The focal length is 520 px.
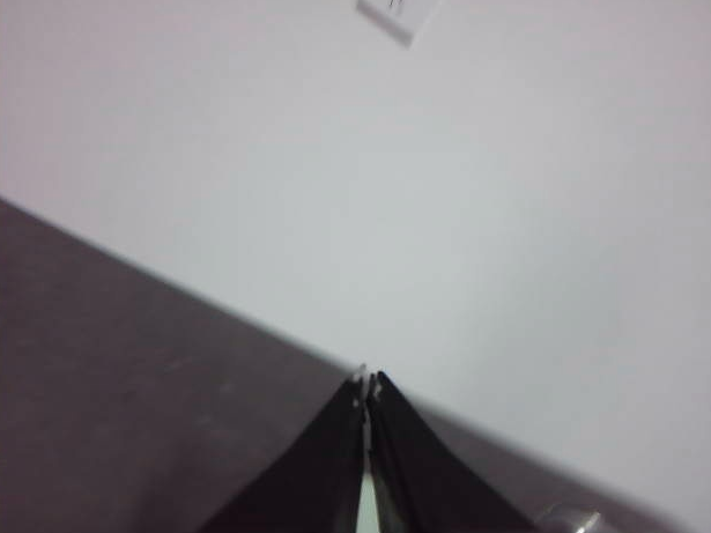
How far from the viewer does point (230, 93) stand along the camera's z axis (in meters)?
0.68

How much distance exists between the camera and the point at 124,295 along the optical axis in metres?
0.66

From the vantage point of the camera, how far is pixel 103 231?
726mm

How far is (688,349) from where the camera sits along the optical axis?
2.959 ft

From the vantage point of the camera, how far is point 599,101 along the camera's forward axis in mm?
736

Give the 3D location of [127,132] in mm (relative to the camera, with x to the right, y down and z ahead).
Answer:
(-293, -173, 686)

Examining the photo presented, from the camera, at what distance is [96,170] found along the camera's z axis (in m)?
0.70

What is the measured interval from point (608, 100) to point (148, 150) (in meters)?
0.64

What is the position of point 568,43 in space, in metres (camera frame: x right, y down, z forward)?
(0.287, -0.301, 0.705)

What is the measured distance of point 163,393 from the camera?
54.8cm

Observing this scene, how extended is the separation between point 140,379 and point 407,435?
518 mm

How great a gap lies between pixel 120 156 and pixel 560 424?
0.83 metres

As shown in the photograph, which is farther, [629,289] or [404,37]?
[629,289]

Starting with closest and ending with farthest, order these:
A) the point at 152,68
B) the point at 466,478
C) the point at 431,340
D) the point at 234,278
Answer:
the point at 466,478 < the point at 152,68 < the point at 234,278 < the point at 431,340

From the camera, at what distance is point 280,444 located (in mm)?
582

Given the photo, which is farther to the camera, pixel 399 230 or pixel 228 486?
pixel 399 230

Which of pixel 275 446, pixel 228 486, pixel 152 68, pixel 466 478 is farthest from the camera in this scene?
pixel 152 68

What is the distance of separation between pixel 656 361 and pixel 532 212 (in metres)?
0.37

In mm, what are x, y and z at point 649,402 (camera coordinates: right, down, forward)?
(525, 244, 933)

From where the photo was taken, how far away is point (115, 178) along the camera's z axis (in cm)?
70.4

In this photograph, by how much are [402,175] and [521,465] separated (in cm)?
53.1

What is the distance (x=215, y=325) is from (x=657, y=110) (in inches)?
27.44

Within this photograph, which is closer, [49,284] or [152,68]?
[49,284]
